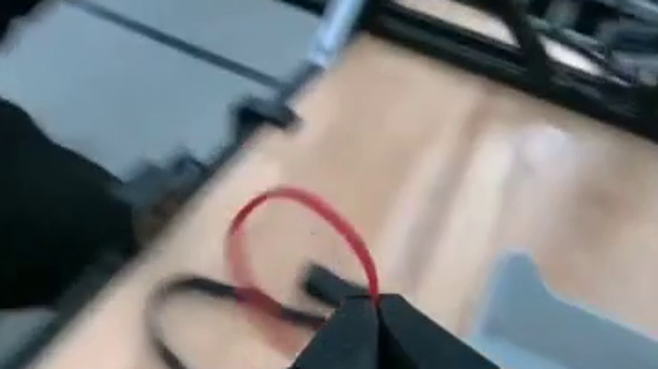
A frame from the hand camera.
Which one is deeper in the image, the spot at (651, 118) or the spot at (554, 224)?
spot at (651, 118)

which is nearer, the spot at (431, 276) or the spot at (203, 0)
spot at (431, 276)

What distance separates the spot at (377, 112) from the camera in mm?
605

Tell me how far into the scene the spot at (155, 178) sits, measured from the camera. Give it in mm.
397

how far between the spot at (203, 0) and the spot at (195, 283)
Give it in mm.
2139

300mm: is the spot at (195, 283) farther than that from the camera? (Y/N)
Y

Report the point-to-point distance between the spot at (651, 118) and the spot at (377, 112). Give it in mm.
311

